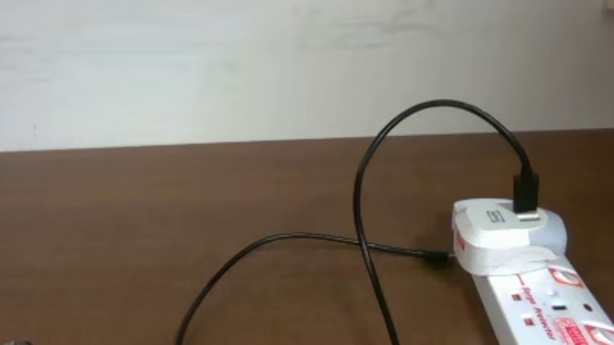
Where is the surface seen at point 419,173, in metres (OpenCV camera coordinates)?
(0.120, 0.001, 0.543)

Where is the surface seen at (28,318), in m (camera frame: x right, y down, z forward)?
(-0.209, 0.109, 0.356)

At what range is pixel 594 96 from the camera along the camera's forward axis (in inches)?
24.16

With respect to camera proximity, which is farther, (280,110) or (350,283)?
(280,110)

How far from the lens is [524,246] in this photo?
1.105ft

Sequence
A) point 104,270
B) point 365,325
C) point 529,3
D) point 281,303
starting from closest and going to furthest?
point 365,325 → point 281,303 → point 104,270 → point 529,3

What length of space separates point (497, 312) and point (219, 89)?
16.20 inches

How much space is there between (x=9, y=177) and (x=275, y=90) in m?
0.33

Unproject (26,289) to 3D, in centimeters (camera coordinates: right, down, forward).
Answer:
(-22.8, 9.5, 38.8)

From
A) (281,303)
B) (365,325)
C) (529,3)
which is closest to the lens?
(365,325)

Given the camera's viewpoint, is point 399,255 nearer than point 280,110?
Yes

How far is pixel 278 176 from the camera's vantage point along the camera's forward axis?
1.797ft

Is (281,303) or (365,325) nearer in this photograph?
(365,325)

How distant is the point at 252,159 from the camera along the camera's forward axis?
58.7 centimetres

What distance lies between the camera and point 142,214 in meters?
0.48

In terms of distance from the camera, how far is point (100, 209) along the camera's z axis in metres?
0.50

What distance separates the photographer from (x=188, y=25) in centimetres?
57.1

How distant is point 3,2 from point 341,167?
1.416 feet

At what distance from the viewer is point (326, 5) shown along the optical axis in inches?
22.20

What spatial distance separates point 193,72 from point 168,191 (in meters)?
0.16

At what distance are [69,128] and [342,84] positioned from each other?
1.157 feet

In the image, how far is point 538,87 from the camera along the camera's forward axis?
608 mm

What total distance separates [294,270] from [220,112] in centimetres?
28.4
